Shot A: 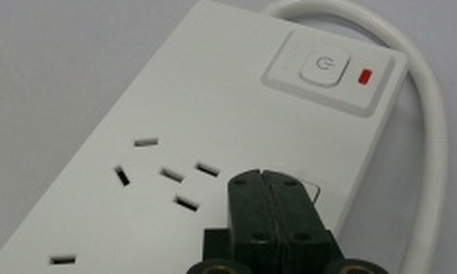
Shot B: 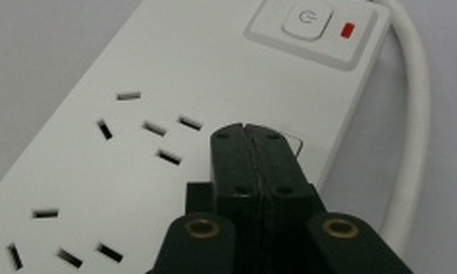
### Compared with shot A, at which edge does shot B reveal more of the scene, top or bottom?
Bottom

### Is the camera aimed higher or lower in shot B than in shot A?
Lower

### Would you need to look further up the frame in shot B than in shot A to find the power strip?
Yes

